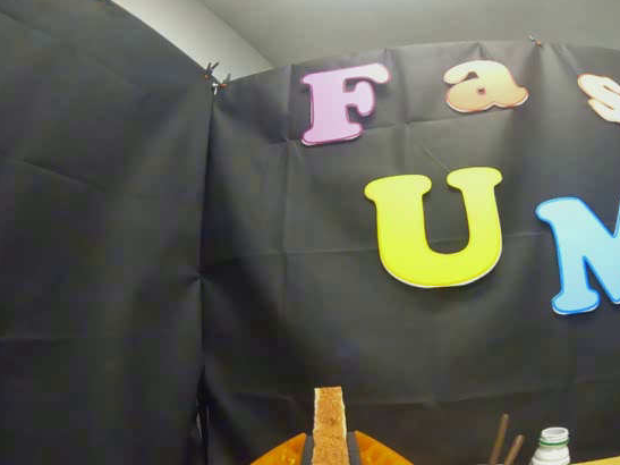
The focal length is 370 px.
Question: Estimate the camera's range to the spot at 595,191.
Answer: The camera is 67.7 centimetres from the spot at 595,191.

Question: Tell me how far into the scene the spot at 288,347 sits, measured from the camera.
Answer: The camera is 81.9 centimetres from the spot at 288,347.

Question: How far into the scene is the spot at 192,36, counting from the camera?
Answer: 141.6 centimetres from the camera.

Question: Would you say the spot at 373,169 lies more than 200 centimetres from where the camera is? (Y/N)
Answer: N.

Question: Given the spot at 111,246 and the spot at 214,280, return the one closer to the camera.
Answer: The spot at 111,246, by the look of it.

